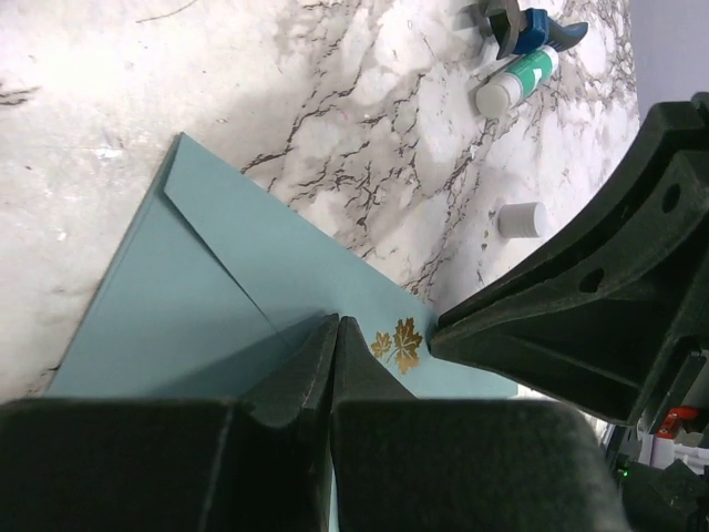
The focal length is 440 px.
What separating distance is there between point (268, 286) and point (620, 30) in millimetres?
478

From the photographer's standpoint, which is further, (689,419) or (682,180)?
(689,419)

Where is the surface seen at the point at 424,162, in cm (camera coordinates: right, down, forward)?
(3.0, -4.9, 19.5)

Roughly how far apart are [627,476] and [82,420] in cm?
50.1

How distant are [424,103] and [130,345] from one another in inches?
6.07

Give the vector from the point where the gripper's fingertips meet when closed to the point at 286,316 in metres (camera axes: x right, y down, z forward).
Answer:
(-0.016, -0.004, -0.009)

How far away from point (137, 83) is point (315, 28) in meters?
0.068

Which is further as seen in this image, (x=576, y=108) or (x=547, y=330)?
(x=576, y=108)

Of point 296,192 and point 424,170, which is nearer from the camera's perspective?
point 296,192

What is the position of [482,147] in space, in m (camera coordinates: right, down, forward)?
(0.067, -0.066, 0.233)

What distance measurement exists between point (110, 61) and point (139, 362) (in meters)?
0.074

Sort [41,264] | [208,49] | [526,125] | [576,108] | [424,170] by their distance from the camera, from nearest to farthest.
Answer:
[41,264]
[208,49]
[424,170]
[526,125]
[576,108]

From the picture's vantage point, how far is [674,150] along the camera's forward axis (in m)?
0.128

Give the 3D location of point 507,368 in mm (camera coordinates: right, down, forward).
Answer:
(63, 41, 182)

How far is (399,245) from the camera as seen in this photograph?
0.183 m

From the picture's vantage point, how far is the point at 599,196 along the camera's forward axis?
0.504 feet

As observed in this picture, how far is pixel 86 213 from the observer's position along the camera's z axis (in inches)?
3.95

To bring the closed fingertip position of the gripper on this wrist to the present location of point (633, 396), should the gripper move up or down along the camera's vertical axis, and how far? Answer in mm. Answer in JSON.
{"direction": "down", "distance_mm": 26}

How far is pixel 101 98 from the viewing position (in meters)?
0.102

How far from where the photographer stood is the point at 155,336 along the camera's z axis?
11.2cm

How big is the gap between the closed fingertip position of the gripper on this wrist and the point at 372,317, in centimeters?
2.5

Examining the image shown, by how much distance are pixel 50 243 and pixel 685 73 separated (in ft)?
1.966

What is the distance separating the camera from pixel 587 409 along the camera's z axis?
0.536ft

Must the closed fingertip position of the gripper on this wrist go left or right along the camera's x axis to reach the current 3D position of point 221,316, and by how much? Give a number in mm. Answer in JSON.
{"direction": "left", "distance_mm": 32}

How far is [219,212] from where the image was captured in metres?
0.123

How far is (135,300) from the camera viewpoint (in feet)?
0.355

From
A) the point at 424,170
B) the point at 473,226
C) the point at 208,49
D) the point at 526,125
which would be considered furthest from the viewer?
the point at 526,125
